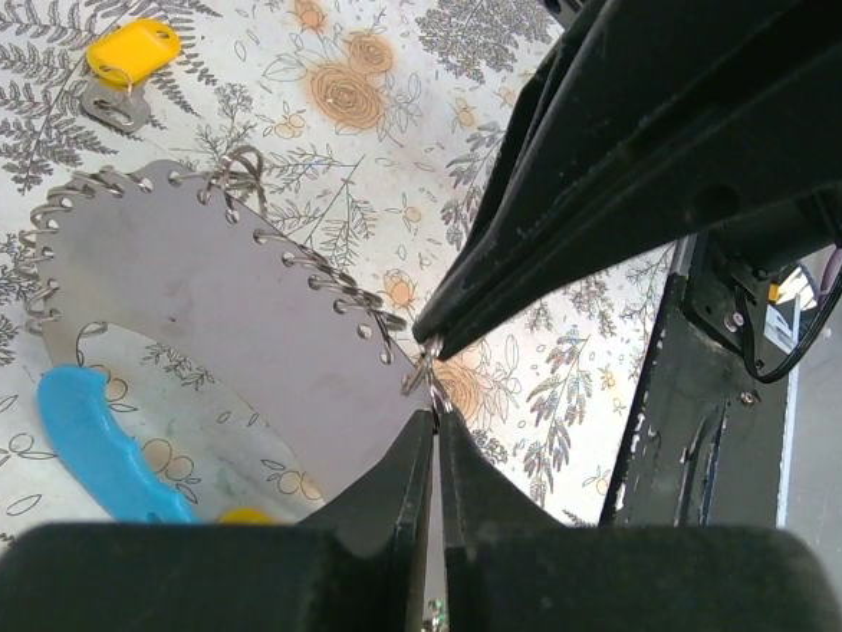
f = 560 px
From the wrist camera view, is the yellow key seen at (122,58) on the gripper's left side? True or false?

True.

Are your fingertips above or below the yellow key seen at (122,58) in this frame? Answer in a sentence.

In the frame, the fingertips are below the yellow key seen at (122,58).

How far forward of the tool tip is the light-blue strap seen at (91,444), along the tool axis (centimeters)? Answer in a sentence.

In the pointing direction, the distance still to close between the jaws and the light-blue strap seen at (91,444) is 1.4 cm.

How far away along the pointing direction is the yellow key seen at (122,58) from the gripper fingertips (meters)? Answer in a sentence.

The fingertips would come level with the yellow key seen at (122,58) after a forward move of 0.176 m.

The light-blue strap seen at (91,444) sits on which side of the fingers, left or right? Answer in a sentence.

Relative to the gripper, the light-blue strap seen at (91,444) is on the left.

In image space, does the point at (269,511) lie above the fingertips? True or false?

False.

